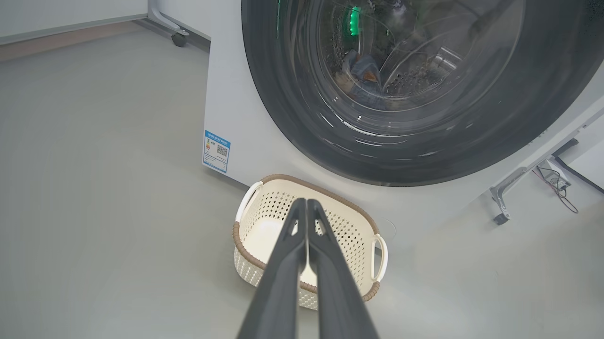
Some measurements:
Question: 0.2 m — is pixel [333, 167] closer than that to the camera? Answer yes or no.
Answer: No

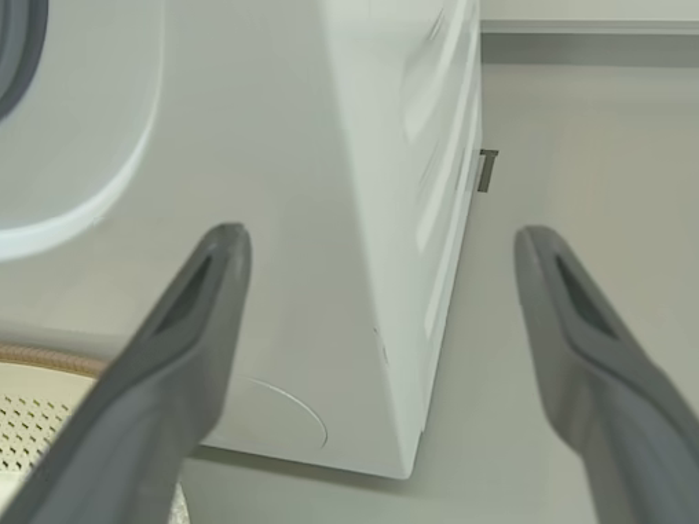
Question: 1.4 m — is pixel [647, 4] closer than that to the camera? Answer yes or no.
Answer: Yes

